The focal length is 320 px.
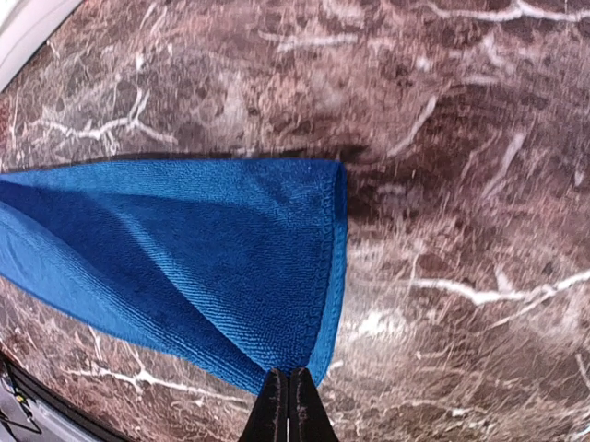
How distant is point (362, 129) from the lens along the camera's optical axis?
162 millimetres

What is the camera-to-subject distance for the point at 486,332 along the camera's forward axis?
0.500 feet

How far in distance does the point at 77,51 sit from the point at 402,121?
0.289 meters

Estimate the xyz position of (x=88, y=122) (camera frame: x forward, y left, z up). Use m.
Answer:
(0.226, 0.171, 0.085)

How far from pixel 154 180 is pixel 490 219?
21.3 centimetres

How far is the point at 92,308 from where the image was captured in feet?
0.826

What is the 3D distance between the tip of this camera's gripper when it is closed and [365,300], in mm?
92

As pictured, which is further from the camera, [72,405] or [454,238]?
[72,405]

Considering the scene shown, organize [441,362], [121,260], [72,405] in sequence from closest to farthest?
[441,362] → [121,260] → [72,405]

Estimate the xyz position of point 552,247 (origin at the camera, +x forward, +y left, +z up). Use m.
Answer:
(0.134, -0.150, -0.014)

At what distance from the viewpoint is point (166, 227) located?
0.650 feet

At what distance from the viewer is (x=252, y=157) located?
0.602ft

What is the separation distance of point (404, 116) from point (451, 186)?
4.5 cm

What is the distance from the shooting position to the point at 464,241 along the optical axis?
15.2 cm

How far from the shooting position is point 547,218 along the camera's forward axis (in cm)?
13.4

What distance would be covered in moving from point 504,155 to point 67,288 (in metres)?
0.372

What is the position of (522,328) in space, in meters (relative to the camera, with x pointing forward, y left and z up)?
(0.145, -0.140, -0.063)

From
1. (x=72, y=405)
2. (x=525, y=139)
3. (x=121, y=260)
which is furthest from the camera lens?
(x=72, y=405)

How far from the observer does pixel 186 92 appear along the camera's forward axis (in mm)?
192

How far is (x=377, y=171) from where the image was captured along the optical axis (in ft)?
0.533

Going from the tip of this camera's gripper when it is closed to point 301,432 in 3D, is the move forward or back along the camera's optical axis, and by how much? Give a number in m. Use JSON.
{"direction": "back", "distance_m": 0.033}

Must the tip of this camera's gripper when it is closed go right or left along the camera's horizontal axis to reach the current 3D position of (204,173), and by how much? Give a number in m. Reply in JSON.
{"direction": "left", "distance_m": 0.052}

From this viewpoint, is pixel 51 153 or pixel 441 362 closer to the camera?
pixel 441 362

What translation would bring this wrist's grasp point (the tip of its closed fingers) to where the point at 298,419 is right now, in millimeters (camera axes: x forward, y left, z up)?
(-28, -2, 4)

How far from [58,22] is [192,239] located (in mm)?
280

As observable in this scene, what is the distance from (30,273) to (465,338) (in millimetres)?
425
